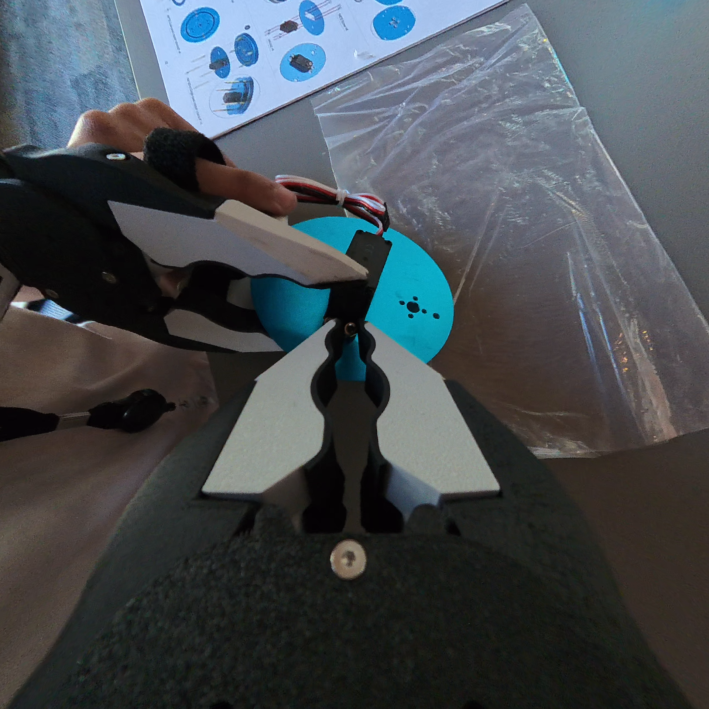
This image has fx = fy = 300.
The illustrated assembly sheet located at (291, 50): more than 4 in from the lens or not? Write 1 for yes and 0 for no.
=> 1
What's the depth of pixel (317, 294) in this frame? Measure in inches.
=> Around 6.5 in
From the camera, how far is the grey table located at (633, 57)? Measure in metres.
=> Around 0.205 m
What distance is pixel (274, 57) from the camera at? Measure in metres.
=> Around 0.257 m
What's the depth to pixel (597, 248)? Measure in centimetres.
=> Around 18.4 cm
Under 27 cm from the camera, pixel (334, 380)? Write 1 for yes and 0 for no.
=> 1
